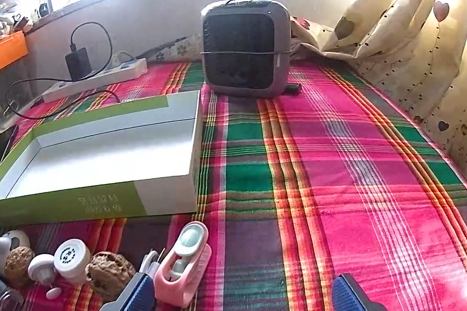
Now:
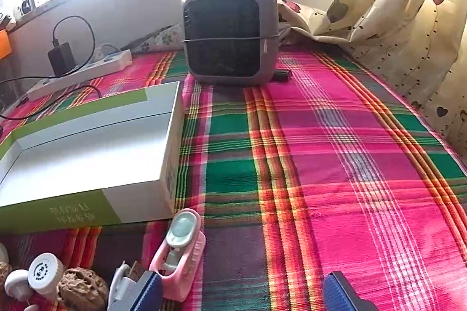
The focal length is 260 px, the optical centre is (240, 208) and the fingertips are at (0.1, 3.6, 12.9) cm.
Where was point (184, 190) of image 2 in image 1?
[205, 188]
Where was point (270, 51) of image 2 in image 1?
[283, 66]
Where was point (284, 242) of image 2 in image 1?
[297, 234]
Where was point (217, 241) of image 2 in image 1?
[236, 232]
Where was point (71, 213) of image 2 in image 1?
[99, 204]
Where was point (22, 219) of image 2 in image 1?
[45, 208]
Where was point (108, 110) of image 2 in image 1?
[129, 114]
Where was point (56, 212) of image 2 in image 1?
[84, 202]
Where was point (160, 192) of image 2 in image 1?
[188, 186]
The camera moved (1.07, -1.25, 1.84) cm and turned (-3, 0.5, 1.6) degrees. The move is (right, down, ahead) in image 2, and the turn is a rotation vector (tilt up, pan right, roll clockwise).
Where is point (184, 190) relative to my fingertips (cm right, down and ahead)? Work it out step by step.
In image 1: (205, 188)
Lens distortion: small
With the camera's turn undone = (205, 188) rotated by (3, -0.5, -1.6) degrees = (202, 175)
Parallax in x = 202 - 184 = 18 px
Pixels from centre = 202 - 240 = -38 px
Depth = (focal length * move right - pixels from centre * move ahead) / parallax = (260 * 1.07 - (-38) * 1.84) / 18 = (278.2 - (-69.92)) / 18 = 348.12 / 18 = 19.3 cm
Right of the camera = (x - centre x) * depth / focal length = (184 - 240) * 19.3 / 260 = -4.2 cm
Down from the camera = (y - centre y) * depth / focal length = (190 - 208) * 19.3 / 260 = -1.3 cm
Offset = (right, down, depth) - fingertips = (-4.2, -1.3, 19.3) - (0.1, 3.6, 12.9) = (-4.3, -4.9, 6.4) cm
If I closed now, would that point be between the fingertips? no
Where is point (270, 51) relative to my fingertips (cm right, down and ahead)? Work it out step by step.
In image 1: (283, 66)
Lens distortion: too large to triangulate
Depth ≈ 25.1 cm
Right of the camera ≈ 3.4 cm
Down from the camera ≈ -17.5 cm
Offset = (right, down, depth) - fingertips = (3.4, -17.5, 25.1) - (0.1, 3.6, 12.9) = (3.3, -21.1, 12.2) cm
If I closed now, would that point be between the fingertips? no
